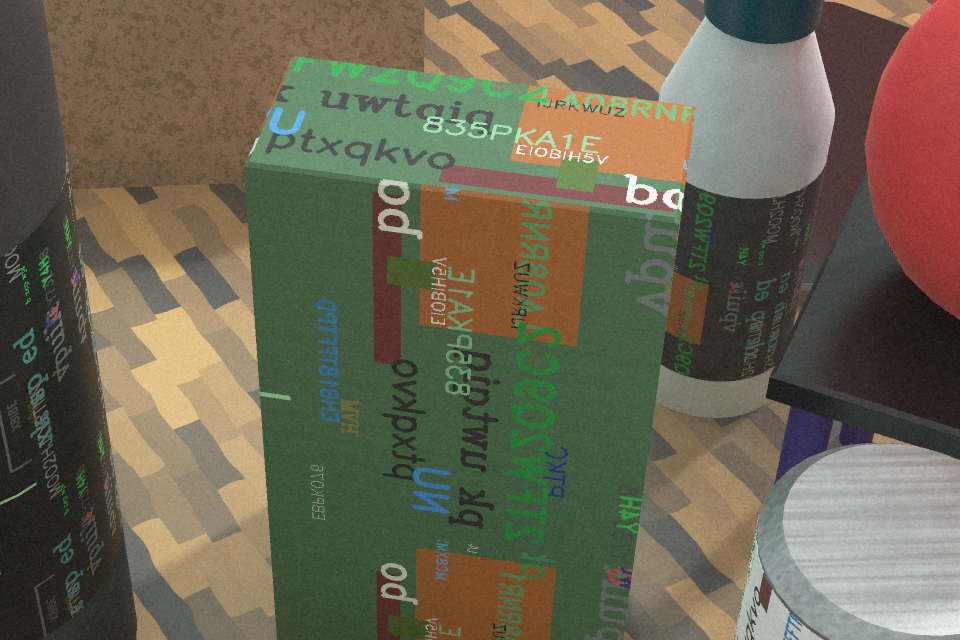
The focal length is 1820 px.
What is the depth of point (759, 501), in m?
0.51
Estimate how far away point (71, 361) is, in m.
0.38
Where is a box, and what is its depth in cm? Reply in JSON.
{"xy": [458, 348], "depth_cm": 38.1}
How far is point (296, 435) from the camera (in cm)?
40.7
